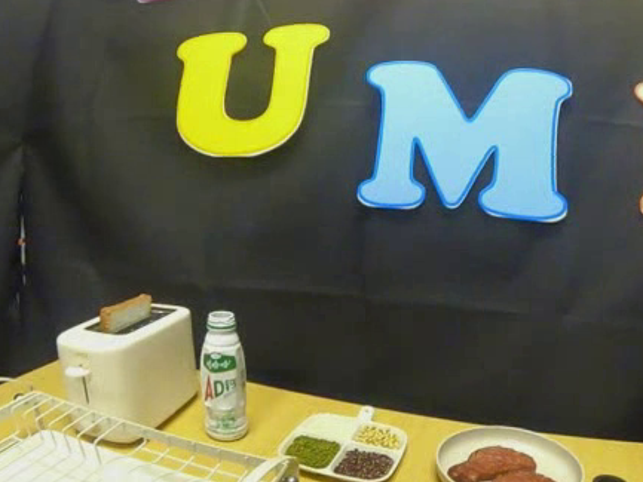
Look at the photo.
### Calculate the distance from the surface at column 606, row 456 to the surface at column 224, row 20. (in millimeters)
1148 mm

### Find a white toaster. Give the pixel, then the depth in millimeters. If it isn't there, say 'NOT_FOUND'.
column 131, row 367, 584 mm

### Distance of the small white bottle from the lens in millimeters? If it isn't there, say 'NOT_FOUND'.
610 mm

